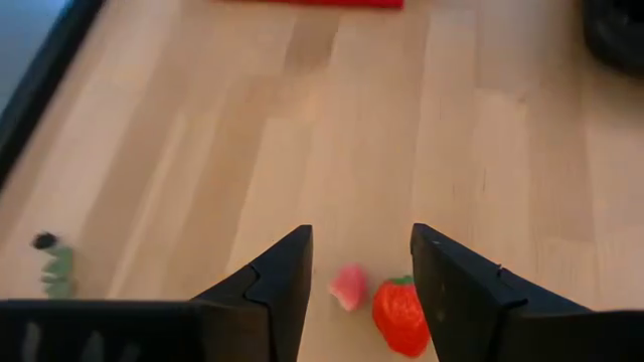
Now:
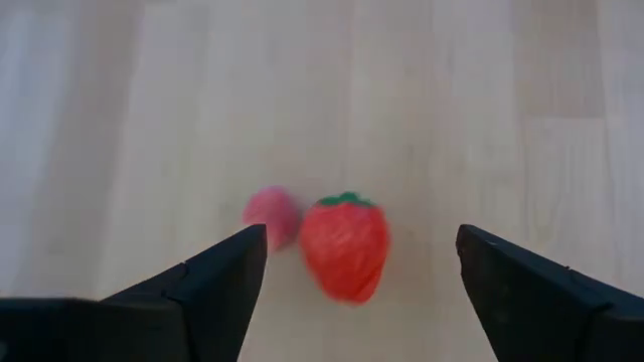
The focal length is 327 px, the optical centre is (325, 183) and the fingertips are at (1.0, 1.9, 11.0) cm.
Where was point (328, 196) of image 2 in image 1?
[394, 277]
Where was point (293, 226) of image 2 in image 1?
[368, 296]
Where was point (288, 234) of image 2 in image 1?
[364, 301]
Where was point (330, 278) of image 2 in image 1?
[393, 337]
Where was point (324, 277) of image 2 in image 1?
[389, 336]
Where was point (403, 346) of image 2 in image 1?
out of view
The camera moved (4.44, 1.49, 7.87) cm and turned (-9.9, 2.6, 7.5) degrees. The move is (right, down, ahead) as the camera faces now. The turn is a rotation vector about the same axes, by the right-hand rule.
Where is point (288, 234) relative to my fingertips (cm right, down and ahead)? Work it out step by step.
Same point in image 1: (364, 301)
Lens distortion: small
With the camera's turn undone = (364, 301) rotated by (9.9, -2.6, -7.5) degrees = (358, 235)
Shift in x = 358 − 288 = 70 px
Pixels from centre = 358 − 325 = 33 px
Depth = (focal length × move right − pixels from centre × move ahead) ÷ shift = (327 × 4.44 − 33 × 7.87) ÷ 70 = (1451.88 − 259.71) ÷ 70 = 1192.17 ÷ 70 = 17.0 cm
Right of the camera = (x − centre x) × depth ÷ focal length = (288 − 325) × 17.0 ÷ 327 = -1.9 cm
Down from the camera = (y − centre y) × depth ÷ focal length = (234 − 183) × 17.0 ÷ 327 = 2.7 cm
From the fingertips = (right, down, depth) − fingertips = (-1.9, 2.7, 17.0) − (1.0, 1.9, 11.0) = (-2.9, 0.8, 6.0) cm
Between the fingers? no
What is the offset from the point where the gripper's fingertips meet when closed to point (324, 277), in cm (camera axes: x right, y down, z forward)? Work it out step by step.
Same point in image 1: (389, 336)
Lens distortion: small
With the camera's turn undone = (389, 336) rotated by (9.9, -2.6, -7.5) degrees = (385, 263)
Shift in x = 385 − 324 = 61 px
Pixels from centre = 385 − 325 = 60 px
Depth = (focal length × move right − pixels from centre × move ahead) ÷ shift = (327 × 4.44 − 60 × 7.87) ÷ 61 = (1451.88 − 472.2) ÷ 61 = 979.68 ÷ 61 = 16.1 cm
Right of the camera = (x − centre x) × depth ÷ focal length = (324 − 325) × 16.1 ÷ 327 = 0.0 cm
Down from the camera = (y − centre y) × depth ÷ focal length = (277 − 183) × 16.1 ÷ 327 = 4.6 cm
From the fingertips = (right, down, depth) − fingertips = (0.0, 4.6, 16.1) − (1.0, 1.9, 11.0) = (-1.0, 2.7, 5.1) cm
Between the fingers? no
